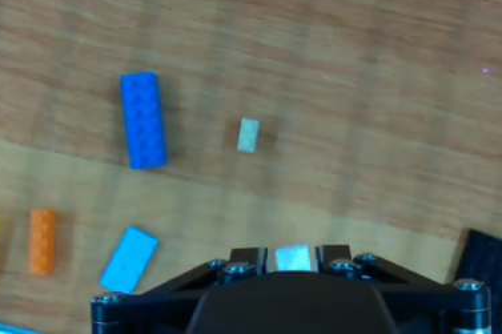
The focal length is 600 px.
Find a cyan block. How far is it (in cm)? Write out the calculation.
Position in the image: (131, 257)
Opposite edges: (114, 254), (145, 270)
Apparent span = sqrt((145 - 114)**2 + (270 - 254)**2) = 35 px
Actual span ~ 1.8 cm
Distance = focal length * actual span / apparent span = 600 * 1.8 / 35 = 30.9 cm
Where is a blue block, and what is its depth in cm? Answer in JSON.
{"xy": [141, 119], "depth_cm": 30.5}
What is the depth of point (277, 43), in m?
0.316
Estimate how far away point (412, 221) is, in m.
0.309
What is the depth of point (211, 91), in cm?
31.5
